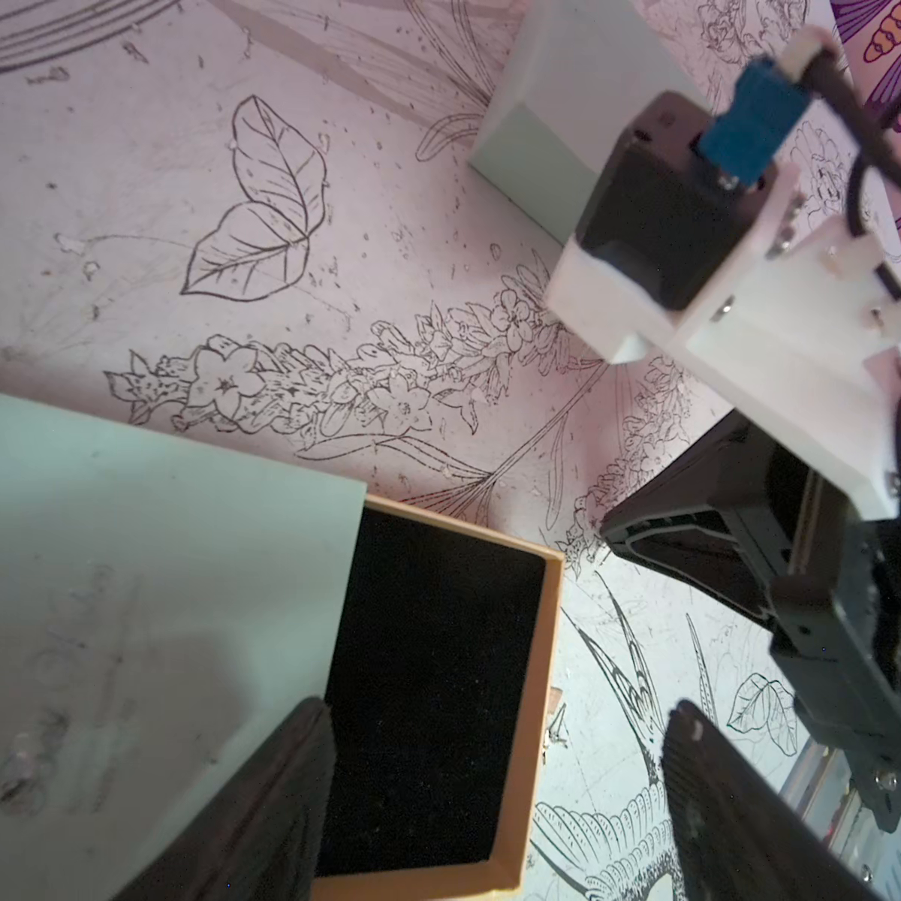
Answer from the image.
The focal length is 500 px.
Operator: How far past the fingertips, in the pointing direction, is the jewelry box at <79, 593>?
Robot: 1.0 centimetres.
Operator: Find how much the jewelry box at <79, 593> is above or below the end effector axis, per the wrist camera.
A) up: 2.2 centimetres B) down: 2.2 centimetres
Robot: A
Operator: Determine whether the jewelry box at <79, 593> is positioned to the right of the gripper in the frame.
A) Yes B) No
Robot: B
